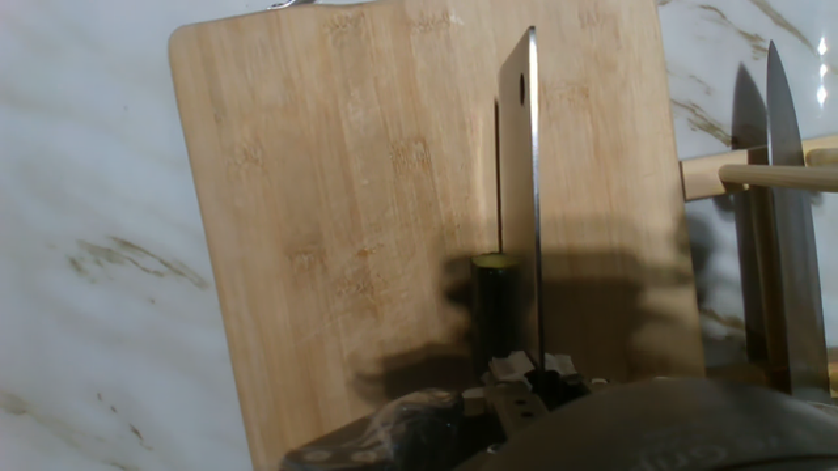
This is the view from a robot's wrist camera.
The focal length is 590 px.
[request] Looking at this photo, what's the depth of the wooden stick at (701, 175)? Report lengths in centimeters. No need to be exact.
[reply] 29 cm
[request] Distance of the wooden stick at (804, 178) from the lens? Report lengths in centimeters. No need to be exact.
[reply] 22 cm
